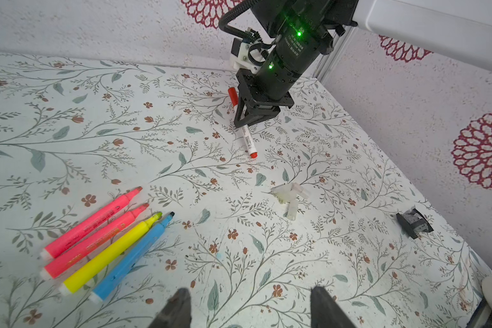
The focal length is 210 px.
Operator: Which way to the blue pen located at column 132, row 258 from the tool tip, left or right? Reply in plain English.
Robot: For the blue pen located at column 132, row 258, it's left.
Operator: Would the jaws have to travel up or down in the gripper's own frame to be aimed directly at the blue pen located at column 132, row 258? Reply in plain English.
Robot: For pointing at the blue pen located at column 132, row 258, the required vertical shift in the gripper's own frame is down.
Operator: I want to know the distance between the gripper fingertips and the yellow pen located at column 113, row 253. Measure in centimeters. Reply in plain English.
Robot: About 22.8 centimetres from the yellow pen located at column 113, row 253.
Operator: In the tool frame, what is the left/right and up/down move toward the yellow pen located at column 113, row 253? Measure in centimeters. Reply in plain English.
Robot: To line the gripper up with the yellow pen located at column 113, row 253 in its own frame, it should move 16.0 centimetres left and 10.1 centimetres down.
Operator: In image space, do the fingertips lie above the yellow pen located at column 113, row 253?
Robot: No.
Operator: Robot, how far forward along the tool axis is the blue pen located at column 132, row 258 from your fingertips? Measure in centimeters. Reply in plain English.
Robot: Around 12.5 centimetres forward.
